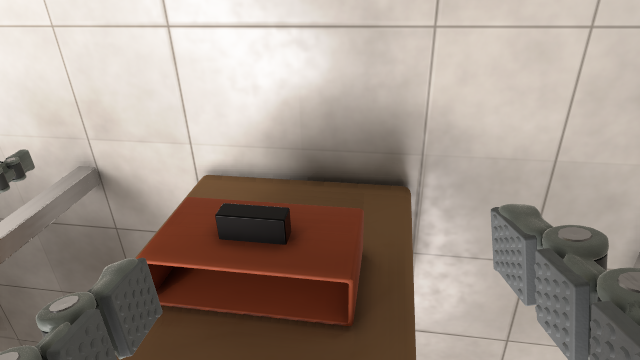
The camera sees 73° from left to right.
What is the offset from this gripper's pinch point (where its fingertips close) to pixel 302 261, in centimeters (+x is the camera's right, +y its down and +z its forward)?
(-2.7, 10.1, 53.5)

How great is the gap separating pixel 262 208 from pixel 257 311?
0.171m

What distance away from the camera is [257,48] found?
0.983 m

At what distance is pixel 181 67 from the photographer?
103.7 cm

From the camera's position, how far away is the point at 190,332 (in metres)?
0.691

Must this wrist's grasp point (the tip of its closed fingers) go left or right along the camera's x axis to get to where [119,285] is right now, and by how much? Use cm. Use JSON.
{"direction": "left", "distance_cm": 6.0}

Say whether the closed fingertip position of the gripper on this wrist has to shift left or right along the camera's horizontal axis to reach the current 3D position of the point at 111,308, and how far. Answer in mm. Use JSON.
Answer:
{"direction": "left", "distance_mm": 61}

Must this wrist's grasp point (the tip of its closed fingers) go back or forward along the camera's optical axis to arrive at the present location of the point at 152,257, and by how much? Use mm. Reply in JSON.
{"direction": "forward", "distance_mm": 554}

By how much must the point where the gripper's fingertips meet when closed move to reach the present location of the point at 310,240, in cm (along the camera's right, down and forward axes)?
(-1.6, 7.5, 58.2)

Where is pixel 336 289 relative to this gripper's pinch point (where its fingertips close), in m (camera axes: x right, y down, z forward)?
(0.029, 0.164, 0.608)

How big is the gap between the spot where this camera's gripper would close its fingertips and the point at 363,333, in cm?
57.8

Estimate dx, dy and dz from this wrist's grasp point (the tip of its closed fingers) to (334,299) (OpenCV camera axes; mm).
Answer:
(25, 176, 587)

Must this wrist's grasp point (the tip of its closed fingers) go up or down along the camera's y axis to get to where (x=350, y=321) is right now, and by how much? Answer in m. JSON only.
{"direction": "down", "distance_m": 0.197}

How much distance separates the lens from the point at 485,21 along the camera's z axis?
87.7 cm

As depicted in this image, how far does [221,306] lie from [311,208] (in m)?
0.237

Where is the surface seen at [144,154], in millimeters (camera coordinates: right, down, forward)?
(-481, -70, 1179)

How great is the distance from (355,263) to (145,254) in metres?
0.345

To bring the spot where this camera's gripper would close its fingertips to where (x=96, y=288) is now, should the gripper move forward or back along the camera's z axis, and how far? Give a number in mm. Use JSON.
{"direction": "back", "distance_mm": 18}

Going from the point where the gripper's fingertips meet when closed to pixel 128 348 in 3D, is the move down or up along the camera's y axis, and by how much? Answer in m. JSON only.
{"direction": "down", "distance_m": 0.023}

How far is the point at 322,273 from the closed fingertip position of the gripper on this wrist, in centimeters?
52.2
